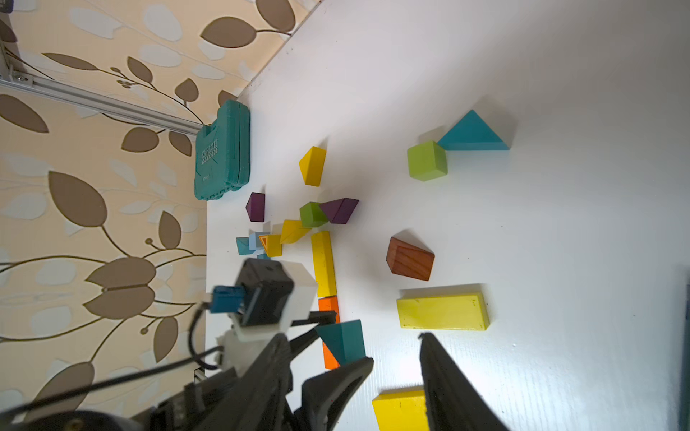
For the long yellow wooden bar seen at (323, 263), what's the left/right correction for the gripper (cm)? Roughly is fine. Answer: left by 4
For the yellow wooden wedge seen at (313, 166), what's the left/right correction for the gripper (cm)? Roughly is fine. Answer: left by 6
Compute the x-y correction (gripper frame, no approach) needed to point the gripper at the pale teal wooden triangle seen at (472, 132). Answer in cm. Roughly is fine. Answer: right by 11, then up by 5
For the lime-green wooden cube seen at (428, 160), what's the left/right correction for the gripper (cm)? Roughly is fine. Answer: right by 8
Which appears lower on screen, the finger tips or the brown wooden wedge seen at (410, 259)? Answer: the finger tips
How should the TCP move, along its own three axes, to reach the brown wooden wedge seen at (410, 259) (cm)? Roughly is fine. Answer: right by 6, then down by 7, then forward by 15
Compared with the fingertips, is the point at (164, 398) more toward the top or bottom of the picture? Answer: bottom
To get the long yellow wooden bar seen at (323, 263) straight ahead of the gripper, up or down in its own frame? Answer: down
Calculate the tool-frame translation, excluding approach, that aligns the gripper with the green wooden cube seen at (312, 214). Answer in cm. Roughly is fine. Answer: left by 6, then down by 8
